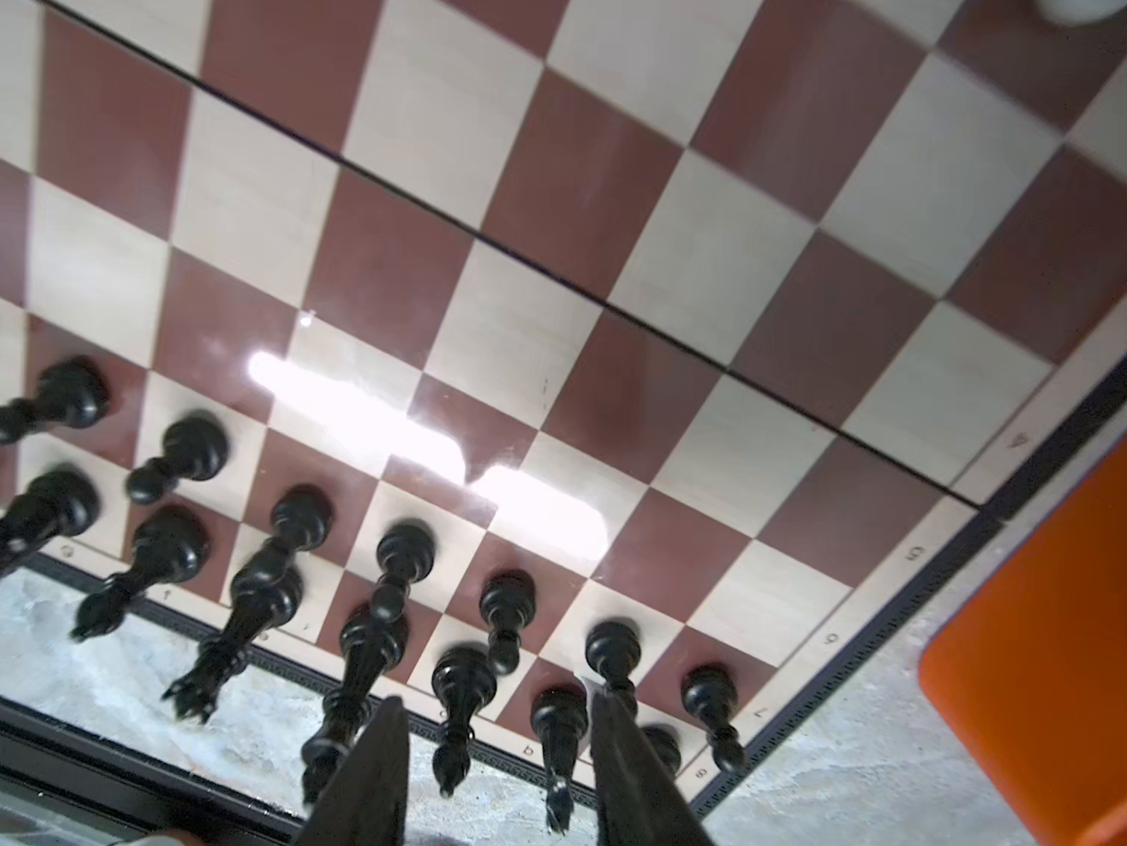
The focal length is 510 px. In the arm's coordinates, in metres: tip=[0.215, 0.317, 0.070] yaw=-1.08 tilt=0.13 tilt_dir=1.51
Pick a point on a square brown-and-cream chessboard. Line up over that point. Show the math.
Square brown-and-cream chessboard: at (536, 228)
Spot straight below the gripper: (511, 560)
Offset right in the picture ≈ 0.004 m
Offset up in the picture ≈ 0.080 m
Picture right, in the arm's axes = (cos(yaw), sin(yaw)) = (cos(-1.08), sin(-1.08)) = (0.471, -0.882)
Picture up, in the arm's axes = (-sin(yaw), cos(yaw)) = (0.882, 0.471)
Move = offset right × picture right + offset up × picture up = 0.004 × (0.471, -0.882) + 0.080 × (0.882, 0.471) = (0.072, 0.034) m
New position = tip + move = (0.215, 0.317) + (0.072, 0.034) = (0.287, 0.351) m
Length of the move = √(0.072² + 0.034²) = 0.080 m
Lined up before moving (within 0.02 m)? 0.080 ≥ 0.02, so no
